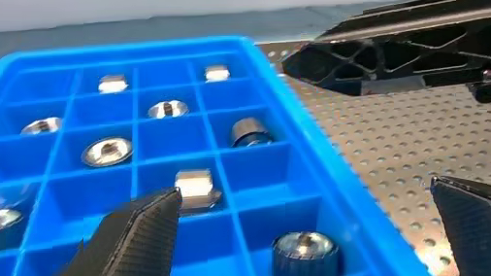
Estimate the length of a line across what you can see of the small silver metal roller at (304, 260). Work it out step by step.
Actual size ≈ 3.4 cm
Edges: (273, 260), (339, 260)
Size in pixels = 339 - 273 = 66 px
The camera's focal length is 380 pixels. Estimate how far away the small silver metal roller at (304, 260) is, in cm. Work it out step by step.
Depth = focal length · actual size / size in pixels = 380 · 3.4 / 66 = 19.6 cm
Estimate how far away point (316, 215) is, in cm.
22.0
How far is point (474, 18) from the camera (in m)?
0.124
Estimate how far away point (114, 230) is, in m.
0.075
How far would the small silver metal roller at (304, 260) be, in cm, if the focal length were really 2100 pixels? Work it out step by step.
Depth = focal length · actual size / size in pixels = 2100 · 3.4 / 66 = 108.2 cm
